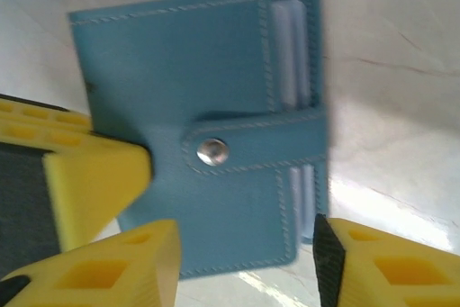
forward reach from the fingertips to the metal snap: 35 mm
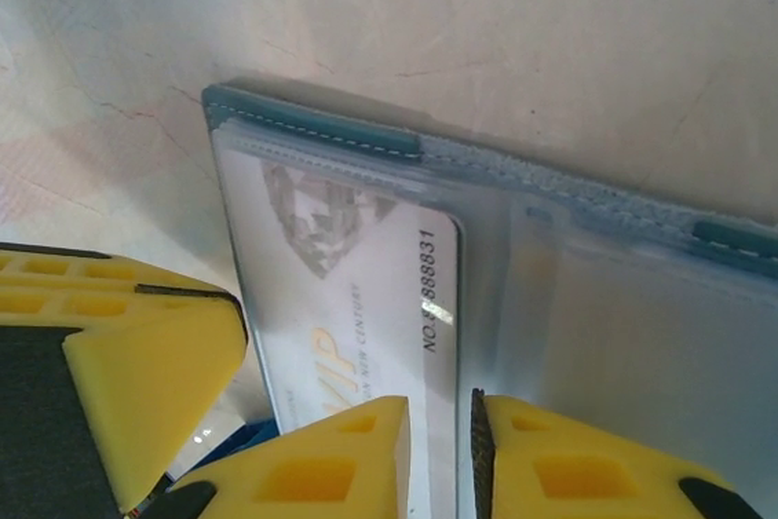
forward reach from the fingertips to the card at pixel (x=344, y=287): 18 mm
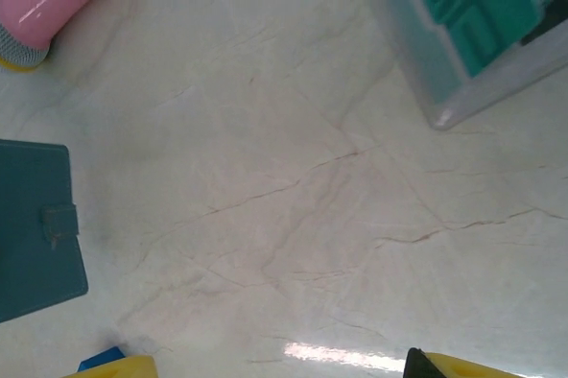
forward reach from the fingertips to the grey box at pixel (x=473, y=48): 81 mm
